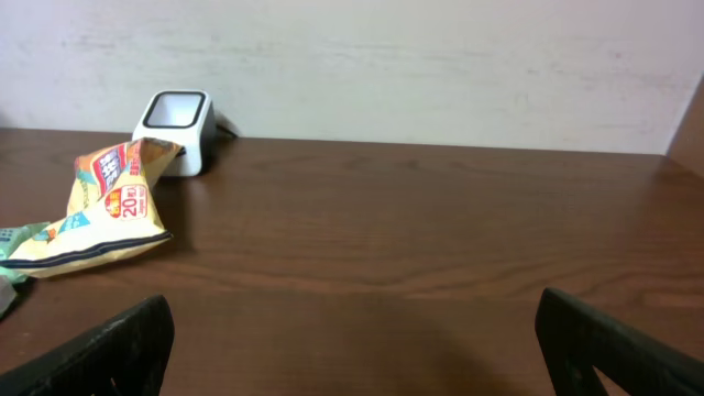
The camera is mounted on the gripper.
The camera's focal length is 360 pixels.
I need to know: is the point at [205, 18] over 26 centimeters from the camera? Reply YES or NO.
YES.

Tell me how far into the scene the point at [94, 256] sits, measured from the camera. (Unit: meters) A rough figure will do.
About 0.30 meters.

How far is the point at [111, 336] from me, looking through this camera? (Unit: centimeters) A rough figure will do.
About 7 centimeters.

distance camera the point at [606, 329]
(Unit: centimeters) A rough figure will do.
About 7 centimeters.

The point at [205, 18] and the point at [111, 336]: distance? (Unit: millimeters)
About 559 millimeters.

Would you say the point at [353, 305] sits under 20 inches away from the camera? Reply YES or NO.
YES.

